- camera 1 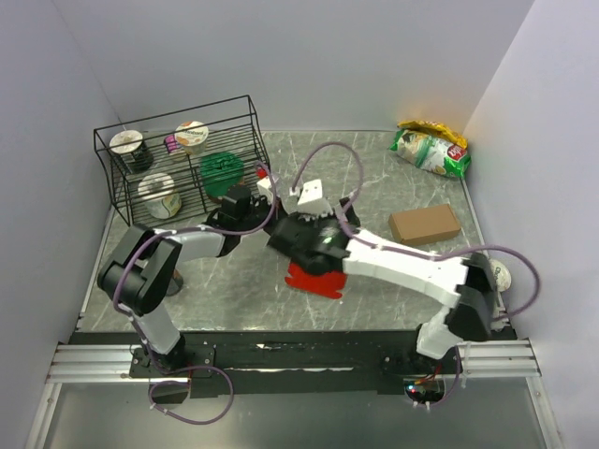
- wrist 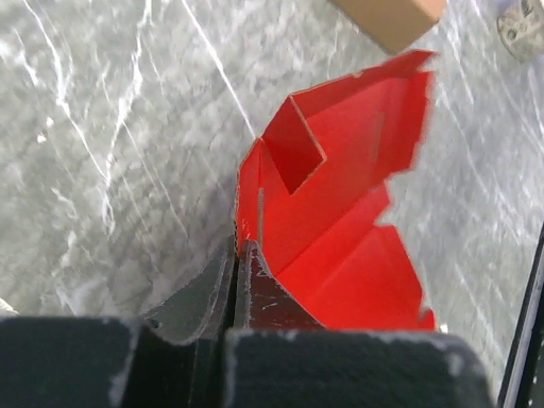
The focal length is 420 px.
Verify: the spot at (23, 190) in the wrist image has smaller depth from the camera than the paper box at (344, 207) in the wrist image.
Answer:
Yes
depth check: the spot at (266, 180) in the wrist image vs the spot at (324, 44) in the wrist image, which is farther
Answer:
The spot at (324, 44) in the wrist image
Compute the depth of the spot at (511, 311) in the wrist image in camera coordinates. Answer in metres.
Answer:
0.369 meters
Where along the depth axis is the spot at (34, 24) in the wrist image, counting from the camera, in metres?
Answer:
0.226 meters
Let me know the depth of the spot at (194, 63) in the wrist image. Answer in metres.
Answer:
0.273 meters
